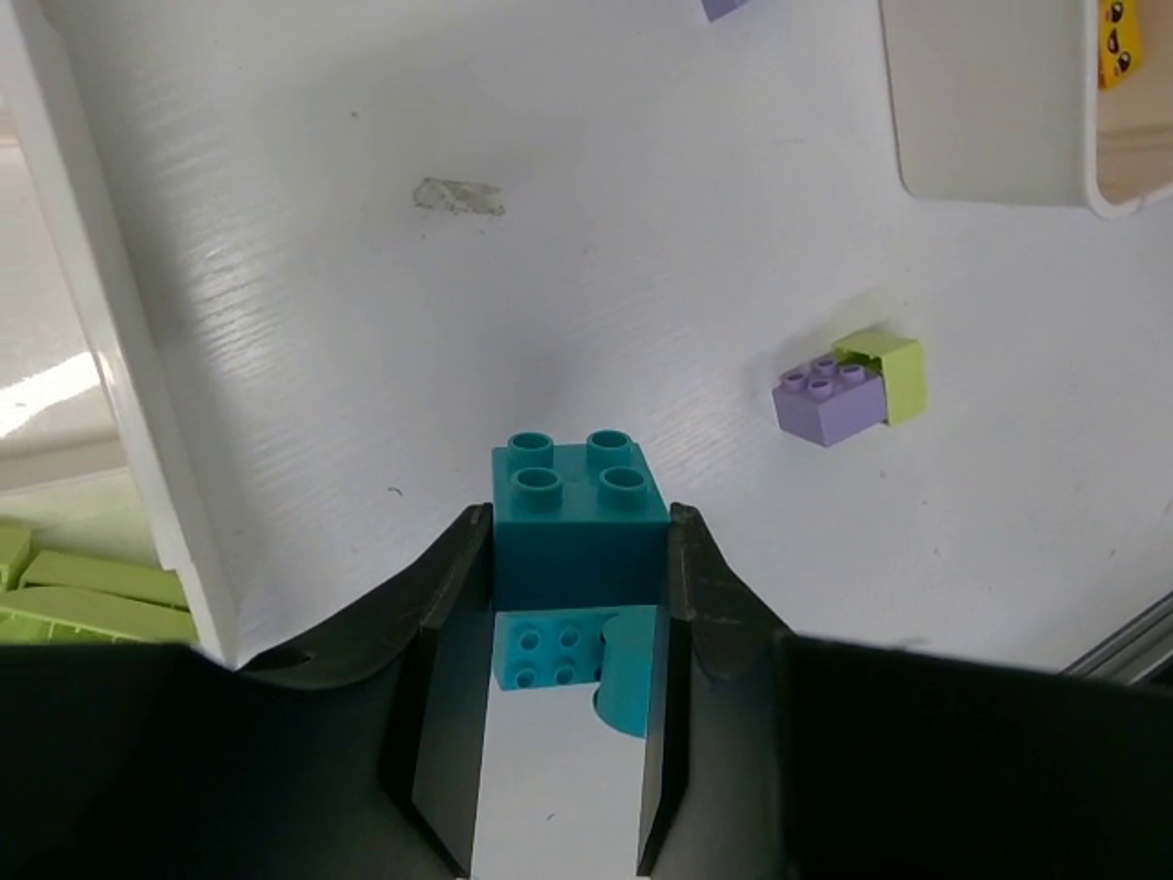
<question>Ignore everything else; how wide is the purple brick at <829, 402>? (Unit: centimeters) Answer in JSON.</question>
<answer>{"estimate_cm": 4.3}</answer>
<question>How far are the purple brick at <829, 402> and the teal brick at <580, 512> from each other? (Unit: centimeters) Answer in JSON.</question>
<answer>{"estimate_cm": 17.9}</answer>
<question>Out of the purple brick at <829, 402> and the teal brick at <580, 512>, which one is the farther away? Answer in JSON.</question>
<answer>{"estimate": "purple brick"}</answer>
